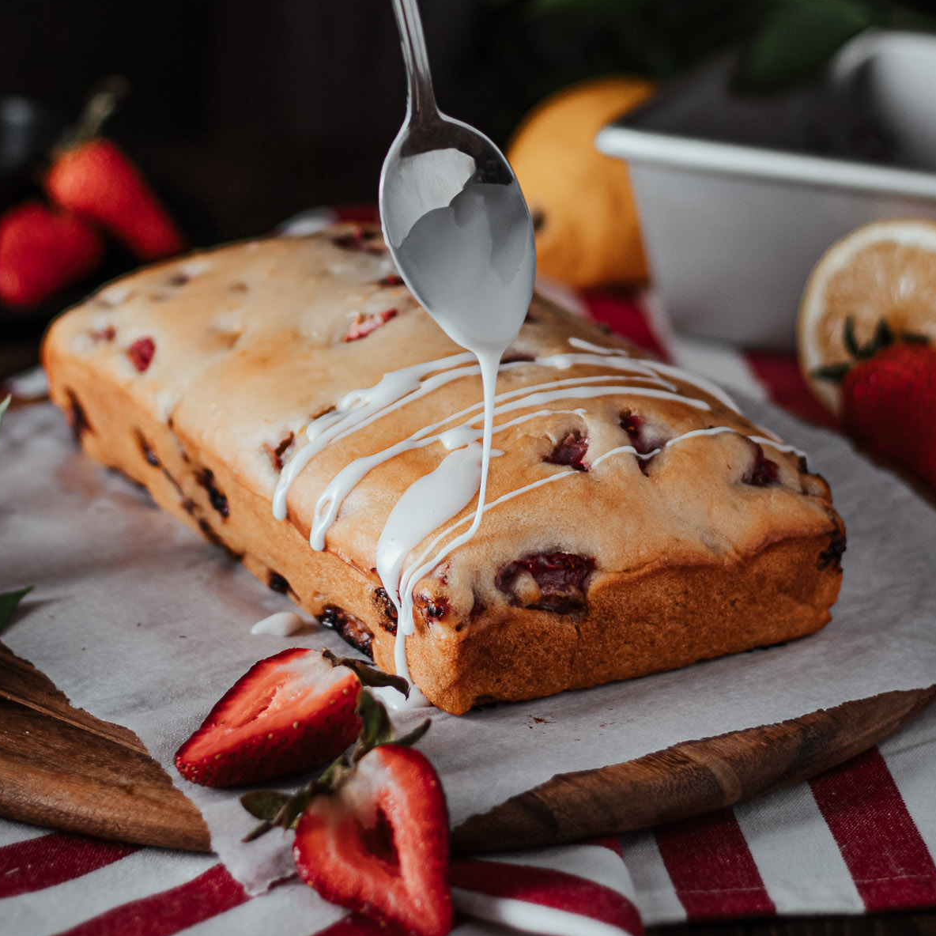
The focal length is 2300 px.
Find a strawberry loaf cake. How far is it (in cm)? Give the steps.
Pixel: (393, 417)
Edge pixels: (52, 331), (827, 601)
Span in pixels = √((827 − 52)² + (601 − 331)²) = 821 px
Physical span ≈ 21.4 cm
Distance from the camera = focal length × physical span ÷ span in pixels = 2300 × 21.4 ÷ 821 = 60.0 cm
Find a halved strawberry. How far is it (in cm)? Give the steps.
Pixel: (279, 718)
Edge pixels: (179, 772), (371, 669)
Span in pixels = √((371 − 179)² + (772 − 669)²) = 218 px
Physical span ≈ 5.0 cm
Distance from the camera = focal length × physical span ÷ span in pixels = 2300 × 5.0 ÷ 218 = 52.8 cm
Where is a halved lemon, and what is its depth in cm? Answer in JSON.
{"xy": [903, 299], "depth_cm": 70.8}
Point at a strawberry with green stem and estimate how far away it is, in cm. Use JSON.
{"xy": [371, 829], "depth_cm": 50.2}
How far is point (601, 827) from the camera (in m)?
0.521
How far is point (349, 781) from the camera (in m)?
0.504
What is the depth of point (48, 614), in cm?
60.2
